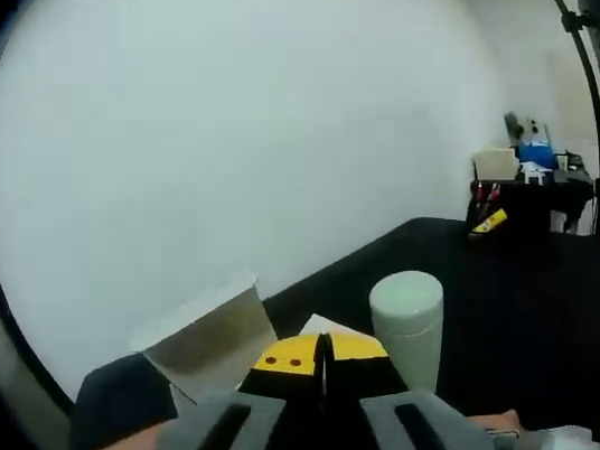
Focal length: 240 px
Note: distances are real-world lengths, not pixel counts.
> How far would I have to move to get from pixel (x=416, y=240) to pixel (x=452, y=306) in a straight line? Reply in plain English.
The segment joining pixel (x=416, y=240) and pixel (x=452, y=306) has a length of 30 centimetres.
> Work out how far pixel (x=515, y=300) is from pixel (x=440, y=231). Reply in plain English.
A straight line from pixel (x=515, y=300) to pixel (x=440, y=231) would be 36 centimetres long.
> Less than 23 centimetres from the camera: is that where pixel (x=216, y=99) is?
No
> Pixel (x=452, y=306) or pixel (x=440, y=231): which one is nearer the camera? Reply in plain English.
Pixel (x=452, y=306) and pixel (x=440, y=231) differ in depth, and the closer of them is pixel (x=452, y=306).
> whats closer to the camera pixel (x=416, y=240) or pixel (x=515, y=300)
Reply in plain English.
Of pixel (x=515, y=300) and pixel (x=416, y=240), the one nearer the lens is pixel (x=515, y=300).
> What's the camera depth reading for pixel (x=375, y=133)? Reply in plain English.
Seen from the camera, pixel (x=375, y=133) lies at a depth of 67 centimetres.
